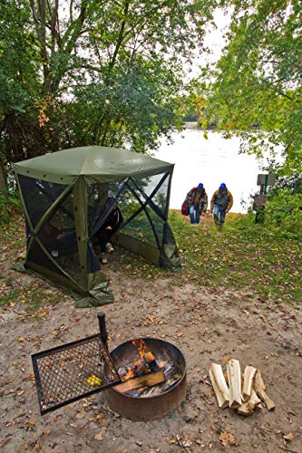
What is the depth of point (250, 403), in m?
2.772
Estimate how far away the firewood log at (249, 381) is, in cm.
301.8
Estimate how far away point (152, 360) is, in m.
2.971
